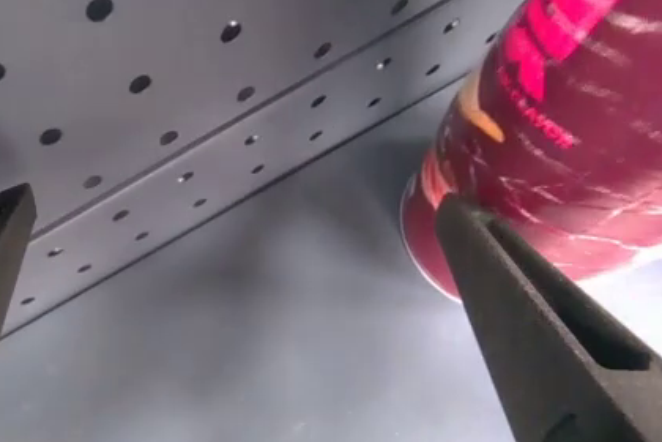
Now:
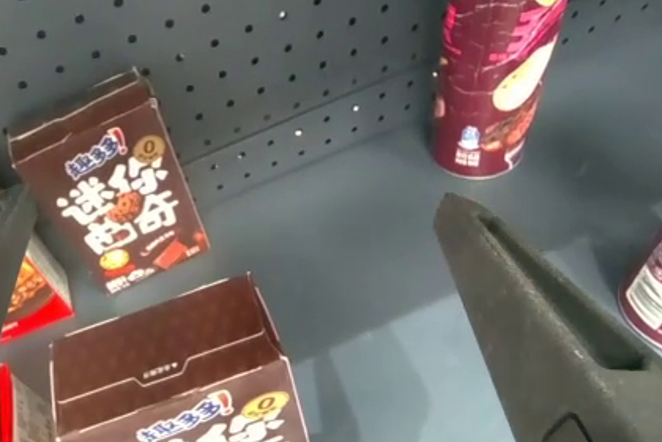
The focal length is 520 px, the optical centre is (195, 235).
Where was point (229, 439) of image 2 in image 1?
out of view
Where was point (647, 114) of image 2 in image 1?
out of view
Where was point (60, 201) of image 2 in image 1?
out of view
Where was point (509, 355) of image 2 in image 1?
on the gripper
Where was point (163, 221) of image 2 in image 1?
out of view
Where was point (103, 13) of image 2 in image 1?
out of view
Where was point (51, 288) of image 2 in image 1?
out of view
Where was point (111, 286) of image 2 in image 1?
out of view
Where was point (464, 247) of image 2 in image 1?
on the gripper
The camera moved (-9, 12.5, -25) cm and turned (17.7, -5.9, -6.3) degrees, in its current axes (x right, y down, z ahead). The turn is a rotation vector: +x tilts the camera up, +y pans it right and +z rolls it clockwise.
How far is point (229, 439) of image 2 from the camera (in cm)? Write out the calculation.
In image 1: out of view, so can't triangulate
Estimated depth ≈ 22.6 cm
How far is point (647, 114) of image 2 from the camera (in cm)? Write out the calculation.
In image 1: out of view, so can't triangulate
Estimated depth ≈ 41.4 cm
